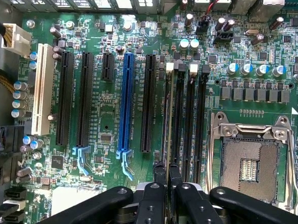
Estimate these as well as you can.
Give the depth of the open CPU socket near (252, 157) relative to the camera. 0.179 meters
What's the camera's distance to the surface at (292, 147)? 0.177 meters
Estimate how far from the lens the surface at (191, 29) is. 0.190 meters
